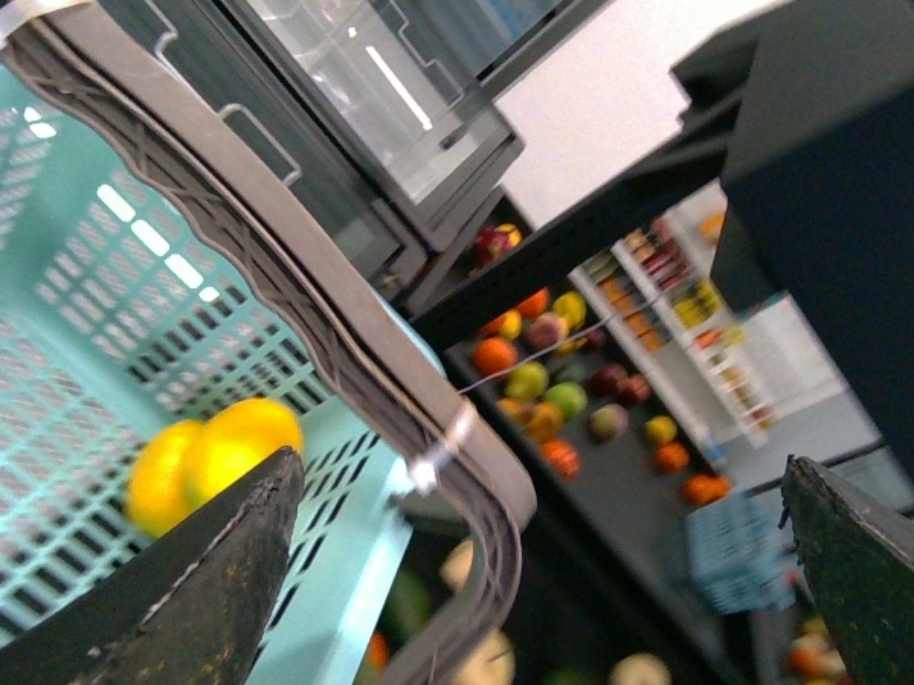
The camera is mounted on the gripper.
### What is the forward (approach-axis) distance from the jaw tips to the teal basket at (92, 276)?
0.280 m

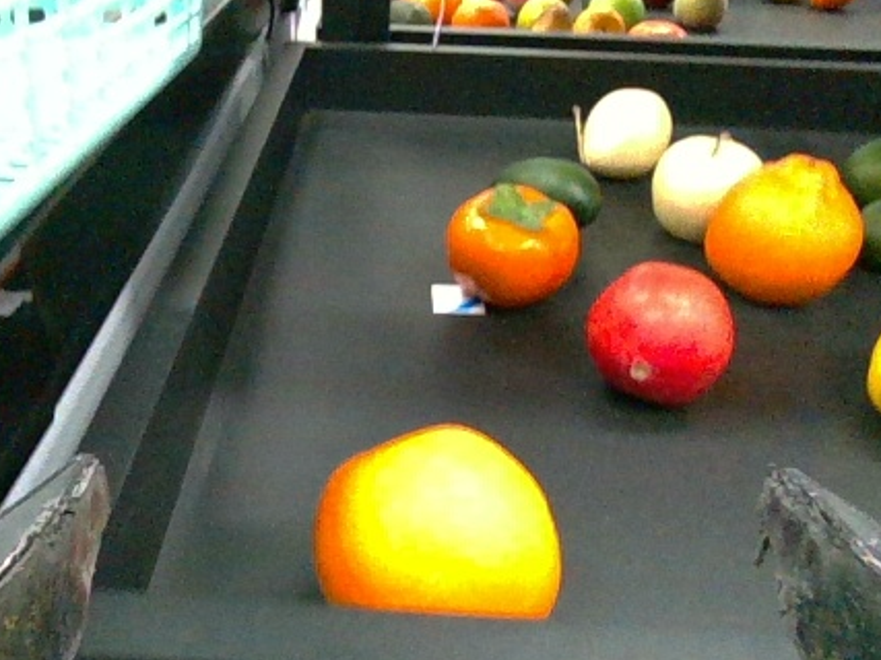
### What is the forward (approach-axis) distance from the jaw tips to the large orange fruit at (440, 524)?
0.148 m

